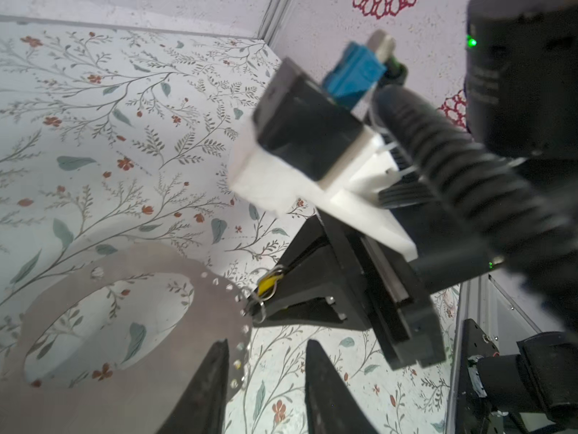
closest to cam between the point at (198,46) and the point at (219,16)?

the point at (198,46)

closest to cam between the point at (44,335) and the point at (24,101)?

the point at (44,335)

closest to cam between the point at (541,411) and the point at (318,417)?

the point at (318,417)

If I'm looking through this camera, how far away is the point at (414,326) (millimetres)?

107 mm

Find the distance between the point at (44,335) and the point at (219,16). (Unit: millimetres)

637 mm

